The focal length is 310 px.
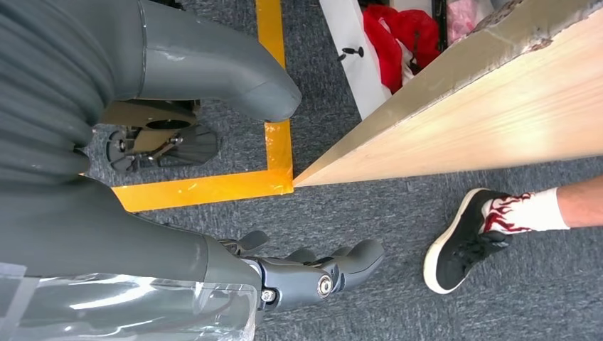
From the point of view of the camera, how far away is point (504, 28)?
0.087m

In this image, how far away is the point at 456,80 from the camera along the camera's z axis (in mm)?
111

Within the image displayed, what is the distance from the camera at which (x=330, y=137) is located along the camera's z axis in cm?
86.6

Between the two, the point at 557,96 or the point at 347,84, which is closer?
the point at 557,96

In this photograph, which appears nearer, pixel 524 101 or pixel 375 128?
pixel 524 101

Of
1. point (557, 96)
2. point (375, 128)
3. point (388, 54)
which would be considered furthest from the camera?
point (388, 54)

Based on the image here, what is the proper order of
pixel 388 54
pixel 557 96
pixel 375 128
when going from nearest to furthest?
pixel 557 96 → pixel 375 128 → pixel 388 54

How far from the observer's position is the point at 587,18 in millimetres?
70

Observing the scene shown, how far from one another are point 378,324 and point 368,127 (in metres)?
0.784

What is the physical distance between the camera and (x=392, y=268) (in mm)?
851

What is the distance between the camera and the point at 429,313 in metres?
0.853

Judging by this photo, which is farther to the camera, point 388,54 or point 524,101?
point 388,54

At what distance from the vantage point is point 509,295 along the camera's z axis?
2.895 feet

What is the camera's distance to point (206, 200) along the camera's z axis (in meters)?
0.811

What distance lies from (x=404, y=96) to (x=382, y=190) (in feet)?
2.430

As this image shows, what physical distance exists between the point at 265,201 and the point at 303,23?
526 millimetres

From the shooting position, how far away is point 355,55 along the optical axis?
0.792 metres

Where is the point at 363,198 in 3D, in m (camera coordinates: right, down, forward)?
(0.174, 0.067, 0.858)

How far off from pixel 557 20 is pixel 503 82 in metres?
0.034

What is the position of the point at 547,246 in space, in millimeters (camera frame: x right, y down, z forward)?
(741, 215, 910)

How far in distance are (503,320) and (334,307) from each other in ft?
1.642

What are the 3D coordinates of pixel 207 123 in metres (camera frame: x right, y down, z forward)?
(-0.250, -0.139, 0.826)

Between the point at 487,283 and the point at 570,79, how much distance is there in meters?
0.953
